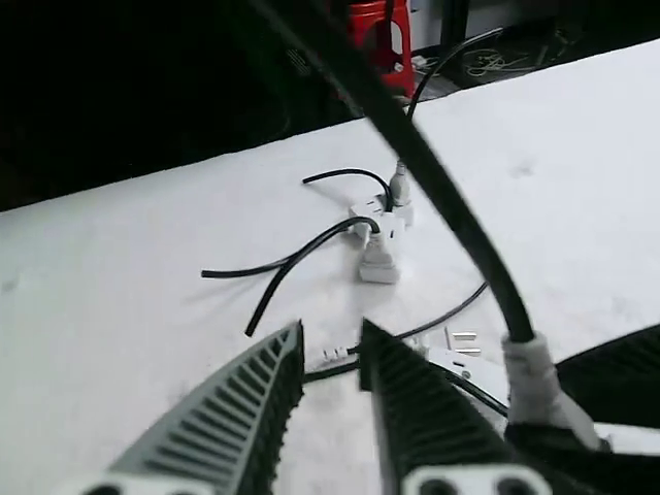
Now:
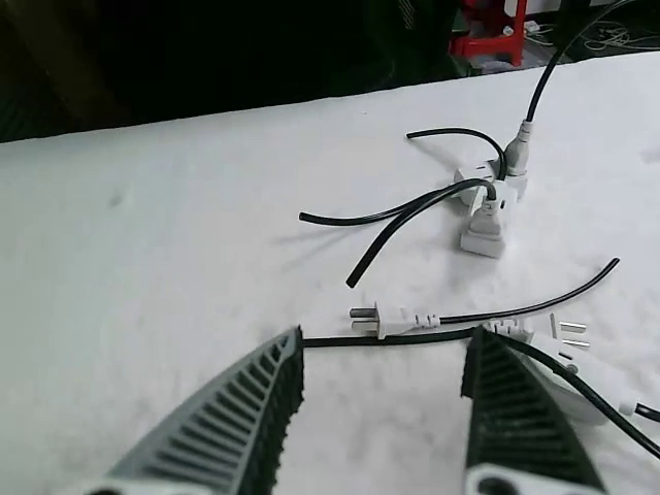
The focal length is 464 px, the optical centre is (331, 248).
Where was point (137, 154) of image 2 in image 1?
[33, 234]
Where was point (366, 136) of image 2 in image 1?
[265, 186]
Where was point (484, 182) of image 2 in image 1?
[364, 218]
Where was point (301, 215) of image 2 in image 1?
[203, 272]
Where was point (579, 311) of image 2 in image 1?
[470, 321]
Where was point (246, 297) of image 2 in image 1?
[156, 363]
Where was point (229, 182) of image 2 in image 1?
[132, 249]
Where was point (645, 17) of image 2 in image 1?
[518, 44]
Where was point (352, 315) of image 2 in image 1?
hidden
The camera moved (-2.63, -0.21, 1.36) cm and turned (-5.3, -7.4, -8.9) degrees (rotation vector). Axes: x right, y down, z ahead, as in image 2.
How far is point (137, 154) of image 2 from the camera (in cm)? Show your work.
In image 1: (33, 234)
Lens distortion: small
Corrected for the turn = (33, 234) rotated by (5.3, 7.4, 8.9) degrees = (117, 154)
Shift in x = 117 − 137 = -20 px
Pixels from centre = 117 − 331 = -214 px
Depth = (focal length × move right − pixels from centre × move ahead) ÷ shift = (464 × (-2.63) − (-214) × 1.36) ÷ (-20) = (-1220.32 − (-291.04)) ÷ (-20) = -929.28 ÷ (-20) = 46.5 cm
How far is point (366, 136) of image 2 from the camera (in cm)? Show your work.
In image 1: (265, 186)
Lens distortion: small
Corrected for the turn = (265, 186) rotated by (5.3, 7.4, 8.9) degrees = (338, 138)
Shift in x = 338 − 366 = -28 px
Pixels from centre = 338 − 331 = 7 px
Depth = (focal length × move right − pixels from centre × move ahead) ÷ shift = (464 × (-2.63) − 7 × 1.36) ÷ (-28) = (-1220.32 − 9.52) ÷ (-28) = -1229.84 ÷ (-28) = 43.9 cm
